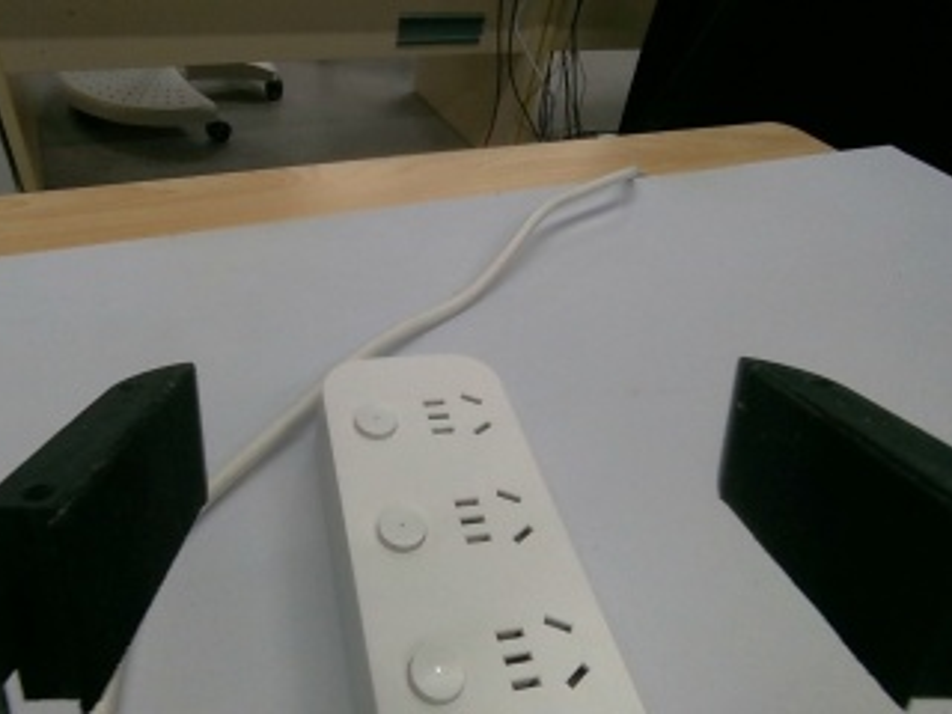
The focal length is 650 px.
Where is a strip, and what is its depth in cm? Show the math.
Pixel: (462, 548)
Edge pixels: (349, 557), (560, 519)
Size in the image = √((560 - 349)² + (557 - 519)²) = 214 px
Physical size ≈ 6.6 cm
Distance = focal length × physical size / size in the image = 650 × 6.6 / 214 = 20.0 cm
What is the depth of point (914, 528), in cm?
6.8
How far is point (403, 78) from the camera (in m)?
2.15
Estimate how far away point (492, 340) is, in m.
0.31
